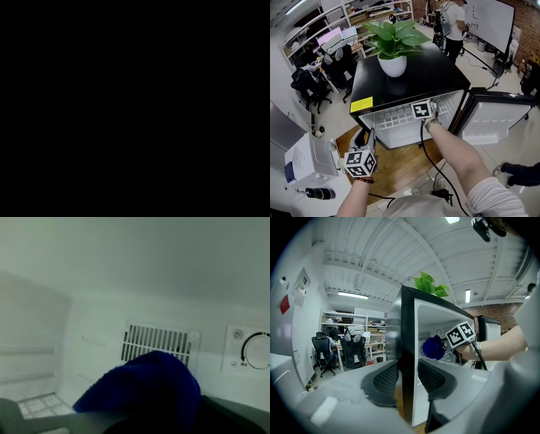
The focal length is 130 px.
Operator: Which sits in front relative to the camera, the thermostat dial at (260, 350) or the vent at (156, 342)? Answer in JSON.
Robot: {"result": "thermostat dial"}
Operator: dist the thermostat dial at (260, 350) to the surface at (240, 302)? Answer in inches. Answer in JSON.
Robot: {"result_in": 2.2}
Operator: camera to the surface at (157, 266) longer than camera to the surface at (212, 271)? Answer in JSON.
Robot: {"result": true}
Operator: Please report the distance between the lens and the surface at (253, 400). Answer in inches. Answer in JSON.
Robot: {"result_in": 3.0}
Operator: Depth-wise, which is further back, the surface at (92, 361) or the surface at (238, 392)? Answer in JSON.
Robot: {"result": "surface at (92, 361)"}
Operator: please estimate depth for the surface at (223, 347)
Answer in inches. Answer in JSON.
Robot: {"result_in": 4.1}
